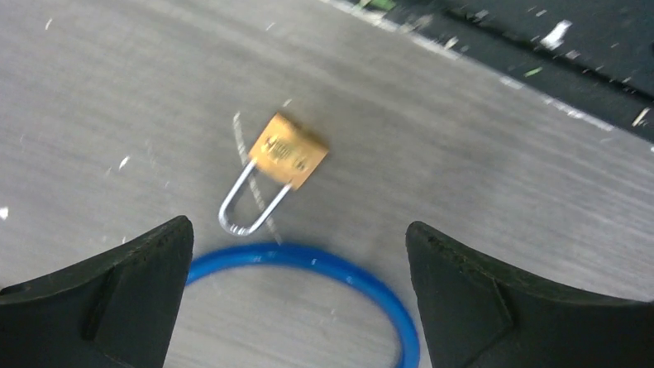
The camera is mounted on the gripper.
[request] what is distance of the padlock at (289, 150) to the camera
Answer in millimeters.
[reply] 163 millimetres
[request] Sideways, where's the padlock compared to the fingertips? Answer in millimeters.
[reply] left 4 millimetres
